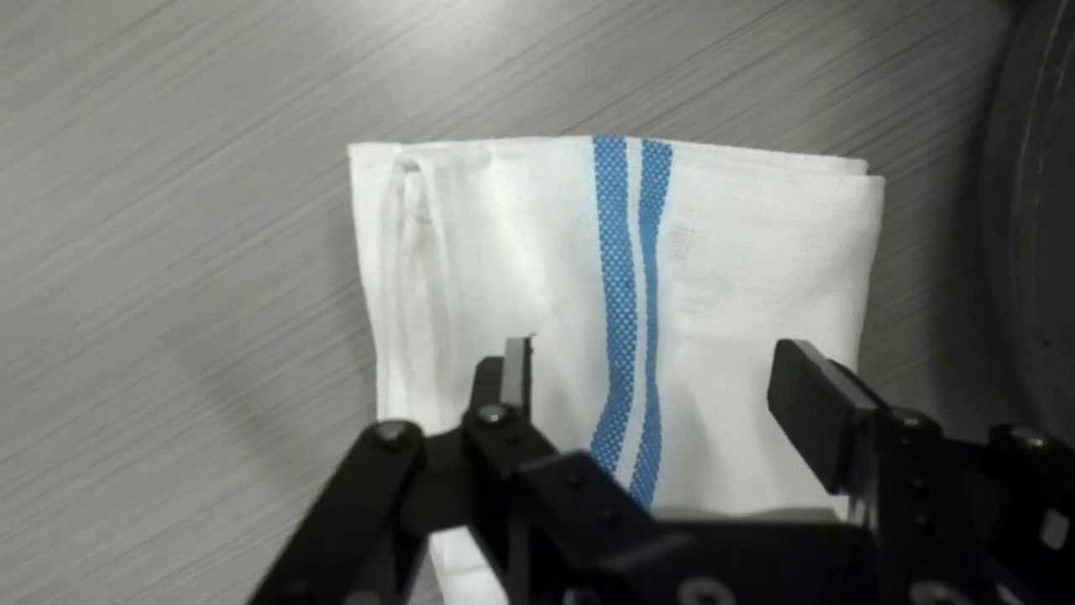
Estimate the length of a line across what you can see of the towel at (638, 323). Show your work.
Actual size ≈ 15.6 cm
Edge pixels: (366, 297), (857, 345)
Size in the image = √((857 − 366)² + (345 − 297)²) = 493 px
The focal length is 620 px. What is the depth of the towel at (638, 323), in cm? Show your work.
Depth = focal length × actual size / size in the image = 620 × 15.6 / 493 = 19.6 cm
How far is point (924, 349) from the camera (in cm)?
21.6
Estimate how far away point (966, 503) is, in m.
0.093
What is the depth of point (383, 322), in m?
0.181
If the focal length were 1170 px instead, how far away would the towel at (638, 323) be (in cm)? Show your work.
Depth = focal length × actual size / size in the image = 1170 × 15.6 / 493 = 37.0 cm
